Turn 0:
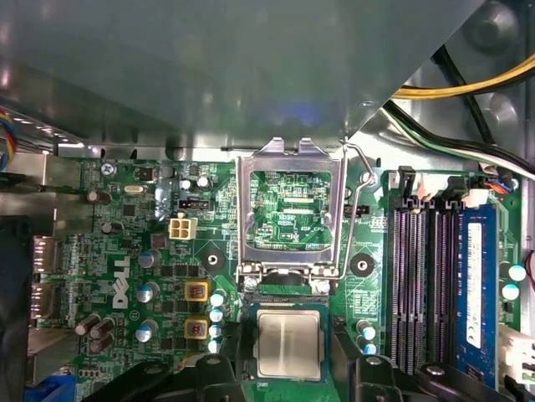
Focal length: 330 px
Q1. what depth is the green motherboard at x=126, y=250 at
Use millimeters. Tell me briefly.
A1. Around 168 mm.

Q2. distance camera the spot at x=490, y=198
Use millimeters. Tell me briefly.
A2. About 166 mm from the camera.

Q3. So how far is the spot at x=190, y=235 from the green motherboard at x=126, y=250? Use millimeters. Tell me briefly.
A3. 37 mm

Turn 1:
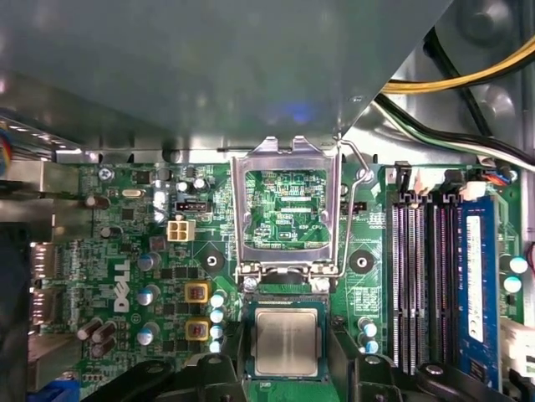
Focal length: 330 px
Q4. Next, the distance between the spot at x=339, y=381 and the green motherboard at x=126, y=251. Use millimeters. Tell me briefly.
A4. About 118 mm apart.

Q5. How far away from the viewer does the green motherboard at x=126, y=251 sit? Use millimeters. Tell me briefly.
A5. Estimated at 170 mm.

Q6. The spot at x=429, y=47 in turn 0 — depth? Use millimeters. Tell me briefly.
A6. Roughly 68 mm from the viewpoint.

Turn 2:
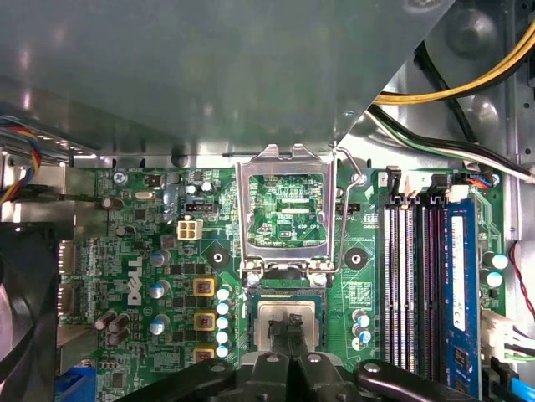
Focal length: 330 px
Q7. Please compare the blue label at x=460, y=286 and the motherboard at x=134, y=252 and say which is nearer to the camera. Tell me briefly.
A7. The nearer one is the blue label.

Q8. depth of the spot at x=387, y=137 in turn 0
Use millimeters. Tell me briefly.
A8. Approximately 177 mm.

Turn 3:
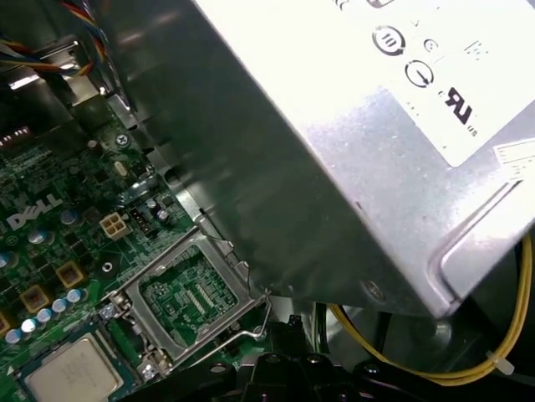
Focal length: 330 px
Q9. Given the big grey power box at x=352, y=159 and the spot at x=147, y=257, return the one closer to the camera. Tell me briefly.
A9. The big grey power box at x=352, y=159 is closest.

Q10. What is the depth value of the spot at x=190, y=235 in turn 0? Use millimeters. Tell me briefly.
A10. I'd say 160 mm.

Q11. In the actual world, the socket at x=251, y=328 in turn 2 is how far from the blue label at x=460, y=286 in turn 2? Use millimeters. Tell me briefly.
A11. The distance is about 106 mm.

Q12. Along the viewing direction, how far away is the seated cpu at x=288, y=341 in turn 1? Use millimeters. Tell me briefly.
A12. Depth: 160 mm.

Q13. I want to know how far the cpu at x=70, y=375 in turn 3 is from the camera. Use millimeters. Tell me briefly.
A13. Estimated at 152 mm.

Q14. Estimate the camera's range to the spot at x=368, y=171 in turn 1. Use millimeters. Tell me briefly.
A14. That's 166 mm.

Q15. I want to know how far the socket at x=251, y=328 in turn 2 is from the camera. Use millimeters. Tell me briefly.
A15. 176 mm, roughly.

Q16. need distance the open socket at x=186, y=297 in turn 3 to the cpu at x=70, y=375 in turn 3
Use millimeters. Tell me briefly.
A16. Roughly 62 mm in a straight line.

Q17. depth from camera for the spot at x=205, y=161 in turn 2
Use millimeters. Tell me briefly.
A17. 192 mm or so.

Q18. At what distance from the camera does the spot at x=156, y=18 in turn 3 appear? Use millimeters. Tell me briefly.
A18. Its depth is about 74 mm.

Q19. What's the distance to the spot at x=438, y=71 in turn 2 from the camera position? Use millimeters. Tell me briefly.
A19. It's 194 mm away.

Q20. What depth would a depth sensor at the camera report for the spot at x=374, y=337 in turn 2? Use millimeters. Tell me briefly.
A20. Roughly 178 mm from the viewpoint.

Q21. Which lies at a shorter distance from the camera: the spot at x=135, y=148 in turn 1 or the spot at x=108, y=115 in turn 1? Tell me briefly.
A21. The spot at x=108, y=115 in turn 1 is the nearer one.

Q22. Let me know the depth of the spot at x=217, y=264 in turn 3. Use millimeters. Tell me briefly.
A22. Around 184 mm.

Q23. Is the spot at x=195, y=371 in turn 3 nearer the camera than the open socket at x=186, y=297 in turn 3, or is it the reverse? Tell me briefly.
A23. The spot at x=195, y=371 in turn 3.

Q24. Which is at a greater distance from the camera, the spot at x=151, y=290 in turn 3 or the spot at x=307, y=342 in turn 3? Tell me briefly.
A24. The spot at x=151, y=290 in turn 3 sits farther back.

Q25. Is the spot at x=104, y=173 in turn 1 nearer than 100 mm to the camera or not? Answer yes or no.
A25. No

